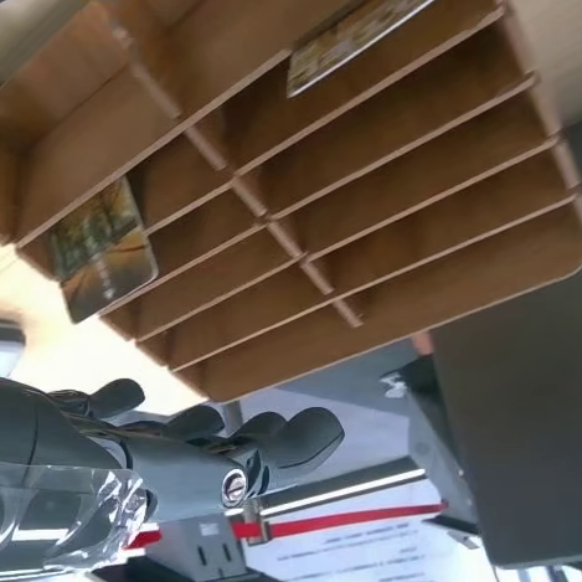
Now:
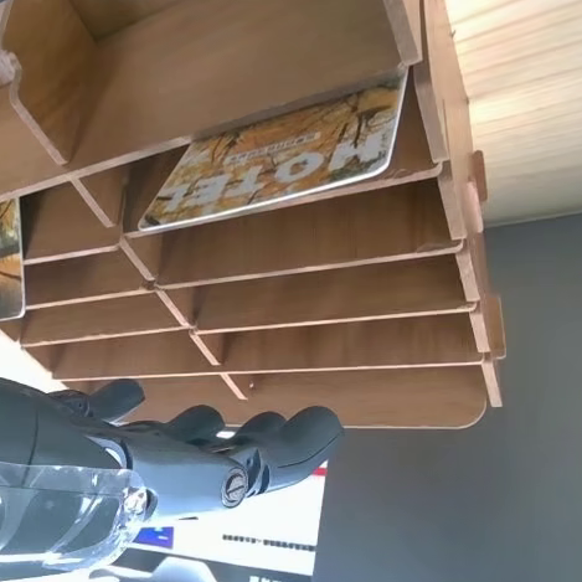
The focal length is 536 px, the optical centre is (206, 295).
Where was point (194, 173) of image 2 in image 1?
[313, 55]
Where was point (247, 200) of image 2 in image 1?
[382, 29]
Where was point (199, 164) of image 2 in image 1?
[313, 51]
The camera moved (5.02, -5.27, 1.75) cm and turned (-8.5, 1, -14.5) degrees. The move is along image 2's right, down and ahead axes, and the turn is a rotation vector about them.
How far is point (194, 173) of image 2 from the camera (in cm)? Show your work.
In image 1: (313, 55)
Lens distortion: small
Corrected for the turn = (313, 55) rotated by (8.5, -1, 14.5) degrees = (383, -9)
Parallax in x = 383 - 194 = 189 px
Pixels from centre = 383 - 206 = 177 px
Depth = (focal length * move right - pixels from centre * move ahead) / parallax = (536 * 5.02 - 177 * 1.75) / 189 = (2690.72 - 309.75) / 189 = 2380.97 / 189 = 12.6 cm
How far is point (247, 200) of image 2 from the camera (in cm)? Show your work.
In image 1: (382, 29)
Lens distortion: small
Corrected for the turn = (382, 29) rotated by (8.5, -1, 14.5) degrees = (462, -18)
Parallax in y = -18 - 200 = -218 px
Pixels from centre = -18 - 295 = -313 px
Depth = (focal length * move down - pixels from centre * move ahead) / parallax = (536 * (-5.27) - (-313) * 1.75) / (-218) = (-2824.72 - (-547.75)) / (-218) = -2276.97 / (-218) = 10.4 cm
